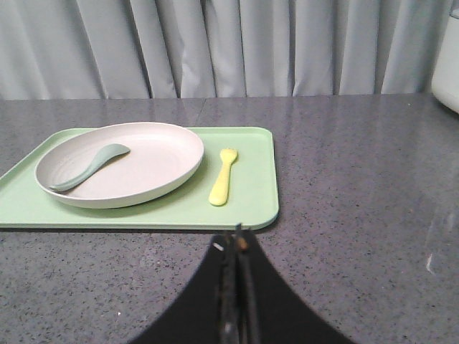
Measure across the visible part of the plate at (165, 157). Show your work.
Real span ~ 21.4 cm
Edges: (35, 177), (203, 153)
Span in pixels = sqrt((203 - 35)**2 + (177 - 153)**2) = 170 px
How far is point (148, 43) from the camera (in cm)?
74.8
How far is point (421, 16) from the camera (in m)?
0.680
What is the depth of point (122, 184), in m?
0.472
